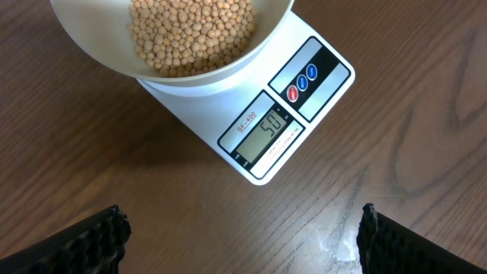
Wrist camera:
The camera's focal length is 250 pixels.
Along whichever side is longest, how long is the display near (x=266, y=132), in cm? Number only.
5.2
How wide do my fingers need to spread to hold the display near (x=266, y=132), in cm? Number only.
1.9
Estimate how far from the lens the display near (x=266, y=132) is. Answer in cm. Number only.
23.8
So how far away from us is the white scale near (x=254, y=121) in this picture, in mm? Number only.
237
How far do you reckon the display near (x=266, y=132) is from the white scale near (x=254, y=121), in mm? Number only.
15
